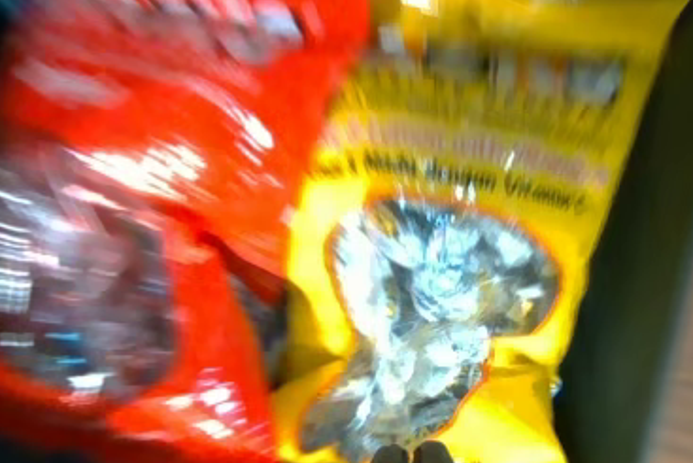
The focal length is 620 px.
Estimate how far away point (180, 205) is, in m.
0.152
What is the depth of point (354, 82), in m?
0.151
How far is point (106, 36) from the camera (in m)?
0.150
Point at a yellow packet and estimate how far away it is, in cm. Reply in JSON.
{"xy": [473, 152], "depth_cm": 15.0}
